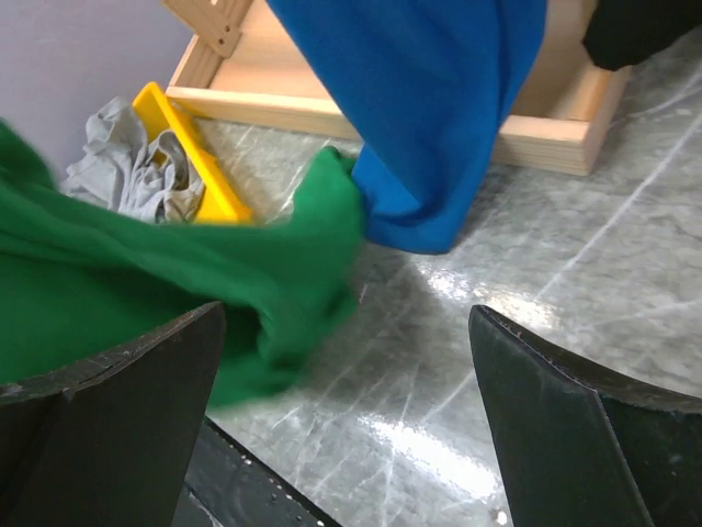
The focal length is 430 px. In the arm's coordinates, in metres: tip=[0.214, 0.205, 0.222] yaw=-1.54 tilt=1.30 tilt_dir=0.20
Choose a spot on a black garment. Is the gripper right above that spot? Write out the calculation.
Black garment: at (627, 30)
Where the gripper would land: (508, 377)
Offset right in the image ≈ 0.119 m
Offset up in the image ≈ 0.198 m
Image right, in the arm's axes = (cos(yaw), sin(yaw)) = (cos(-1.54), sin(-1.54)) = (0.031, -1.000)
Image up, in the arm's axes = (-sin(yaw), cos(yaw)) = (1.000, 0.031)
Move = offset right × image right + offset up × image up = 0.119 × (0.031, -1.000) + 0.198 × (1.000, 0.031) = (0.202, -0.113) m
Target = tip + move = (0.214, 0.205) + (0.202, -0.113) = (0.416, 0.092) m
Length of the move = √(0.202² + (-0.113)²) = 0.231 m
Lined up (within 0.02 m)? 0.231 ≥ 0.02, so no
